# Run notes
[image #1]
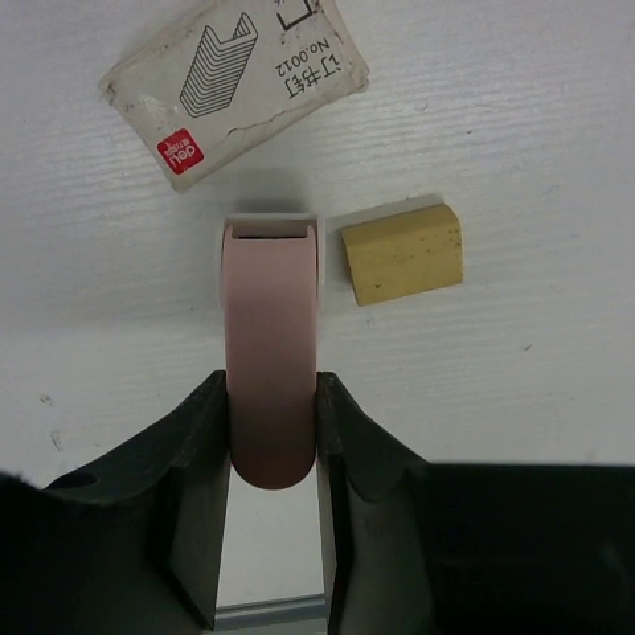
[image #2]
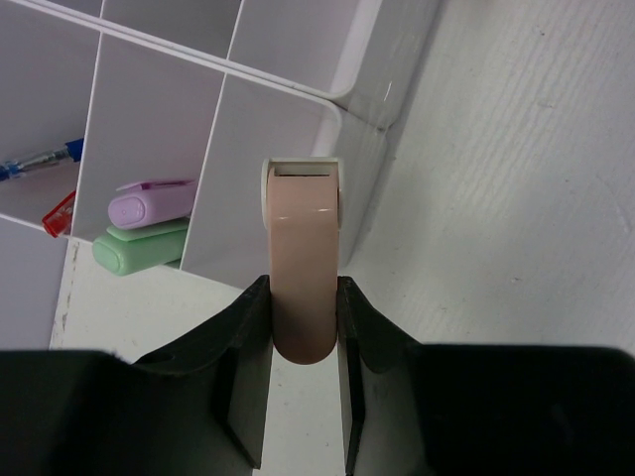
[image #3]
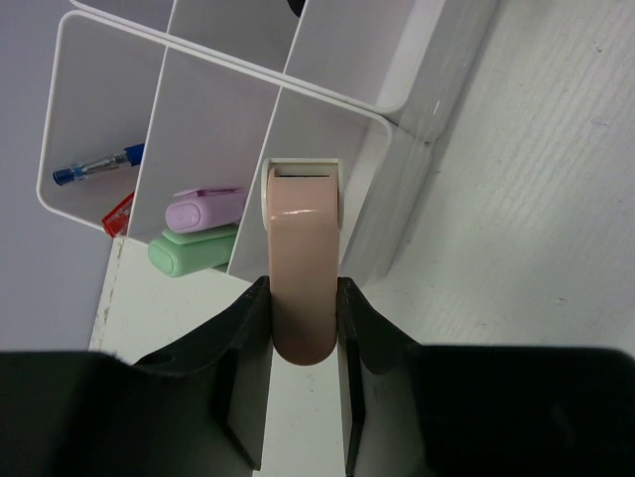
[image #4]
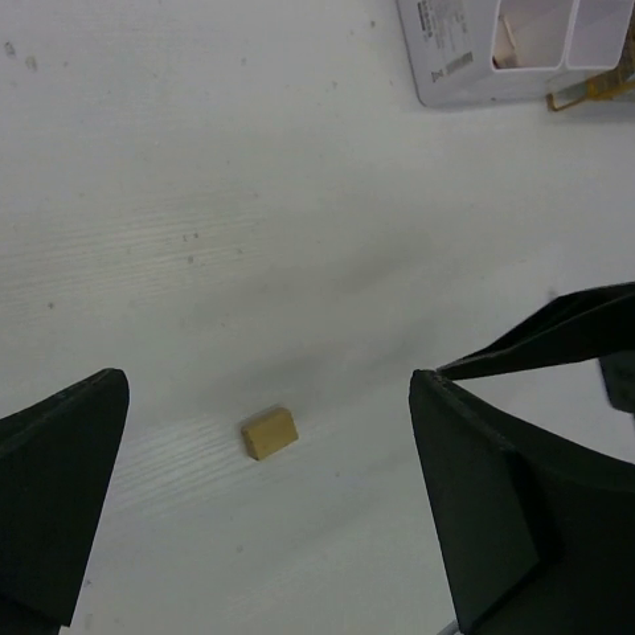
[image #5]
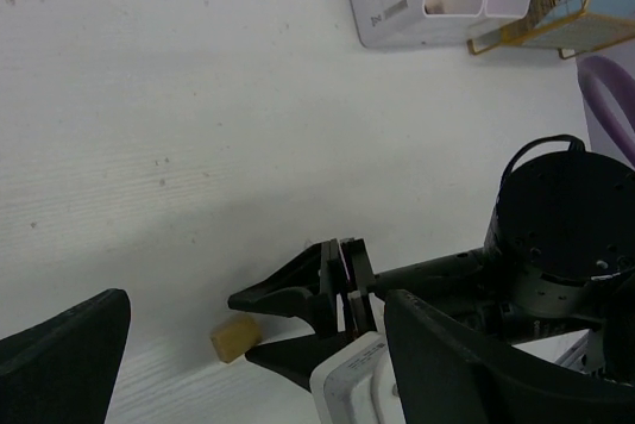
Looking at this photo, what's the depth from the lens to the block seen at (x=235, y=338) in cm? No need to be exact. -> approximately 33 centimetres
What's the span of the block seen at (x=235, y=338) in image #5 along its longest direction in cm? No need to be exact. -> approximately 4 centimetres
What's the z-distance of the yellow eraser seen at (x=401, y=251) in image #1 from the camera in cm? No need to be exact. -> approximately 14 centimetres
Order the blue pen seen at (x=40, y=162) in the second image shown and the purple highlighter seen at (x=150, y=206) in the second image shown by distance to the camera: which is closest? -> the purple highlighter
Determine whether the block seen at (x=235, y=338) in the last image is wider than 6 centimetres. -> no
